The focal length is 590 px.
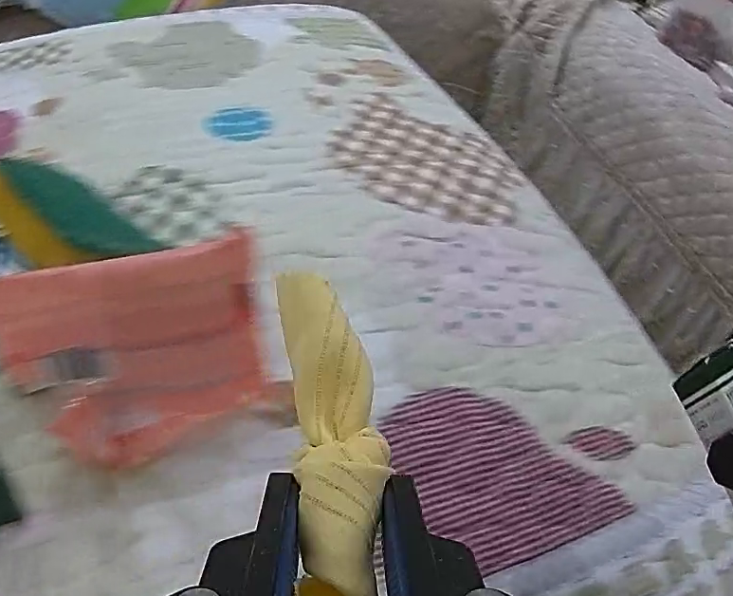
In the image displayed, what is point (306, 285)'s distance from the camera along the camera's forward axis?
0.447 ft

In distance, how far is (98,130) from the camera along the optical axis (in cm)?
33.3

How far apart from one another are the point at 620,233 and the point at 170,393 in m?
0.901

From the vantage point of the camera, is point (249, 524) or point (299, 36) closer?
point (249, 524)

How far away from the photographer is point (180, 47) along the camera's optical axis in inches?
16.61

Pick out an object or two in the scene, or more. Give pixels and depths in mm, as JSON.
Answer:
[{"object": "orange packet", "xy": [129, 342], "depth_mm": 190}, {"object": "quilted table", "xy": [442, 209], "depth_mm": 335}, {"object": "knotted yellow cloth scrap", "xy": [333, 418], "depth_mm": 123}, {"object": "beige sofa", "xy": [632, 133], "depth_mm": 895}]

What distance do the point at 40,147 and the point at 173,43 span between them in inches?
6.50

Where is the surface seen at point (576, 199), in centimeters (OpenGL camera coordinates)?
(39.0, 18.8, -103.5)

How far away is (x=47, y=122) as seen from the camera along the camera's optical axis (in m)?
0.332

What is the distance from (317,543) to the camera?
10.1 cm

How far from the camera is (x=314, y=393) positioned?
125mm

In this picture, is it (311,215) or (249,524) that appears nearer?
(249,524)

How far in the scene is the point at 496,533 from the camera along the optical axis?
0.691 feet

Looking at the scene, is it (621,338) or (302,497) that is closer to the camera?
(302,497)

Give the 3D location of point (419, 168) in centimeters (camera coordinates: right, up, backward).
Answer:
(3.3, 8.1, -35.8)

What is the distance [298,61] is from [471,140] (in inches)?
5.92

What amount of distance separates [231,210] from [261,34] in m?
0.236

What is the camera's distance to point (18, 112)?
338mm
